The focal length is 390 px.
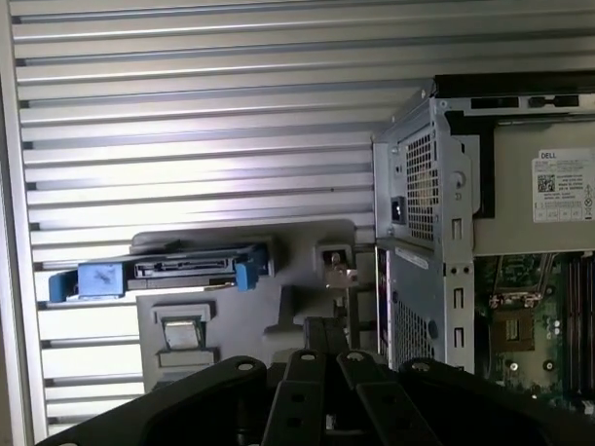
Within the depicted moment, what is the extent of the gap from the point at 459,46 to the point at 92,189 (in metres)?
0.38

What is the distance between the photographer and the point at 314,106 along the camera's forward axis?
0.37 m

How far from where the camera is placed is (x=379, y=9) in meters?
0.37

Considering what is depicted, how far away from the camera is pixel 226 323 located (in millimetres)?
374

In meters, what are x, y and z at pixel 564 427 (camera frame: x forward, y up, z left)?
(0.080, -0.043, -0.056)

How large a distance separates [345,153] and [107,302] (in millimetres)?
278

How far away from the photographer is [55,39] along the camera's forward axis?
0.37 m

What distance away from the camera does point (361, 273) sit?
38.1 cm

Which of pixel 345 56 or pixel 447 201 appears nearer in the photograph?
pixel 447 201

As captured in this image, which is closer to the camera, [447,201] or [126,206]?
[447,201]

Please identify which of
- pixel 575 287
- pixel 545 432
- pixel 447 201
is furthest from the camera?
pixel 575 287

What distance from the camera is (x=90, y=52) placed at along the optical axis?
0.37 m

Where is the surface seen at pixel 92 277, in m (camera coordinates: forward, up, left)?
(0.219, -0.031, 0.118)

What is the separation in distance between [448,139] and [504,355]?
0.27 meters

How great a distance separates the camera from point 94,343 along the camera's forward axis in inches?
15.04

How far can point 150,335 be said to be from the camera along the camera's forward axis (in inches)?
14.66

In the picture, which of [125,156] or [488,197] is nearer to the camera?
[488,197]

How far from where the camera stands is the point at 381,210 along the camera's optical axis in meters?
0.37

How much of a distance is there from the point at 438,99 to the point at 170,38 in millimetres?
277

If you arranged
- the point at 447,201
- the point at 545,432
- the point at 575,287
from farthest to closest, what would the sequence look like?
the point at 575,287 → the point at 447,201 → the point at 545,432

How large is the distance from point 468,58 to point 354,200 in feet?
0.58

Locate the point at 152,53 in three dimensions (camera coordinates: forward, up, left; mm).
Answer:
(370, 164, 140)

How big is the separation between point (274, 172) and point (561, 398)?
1.183 feet
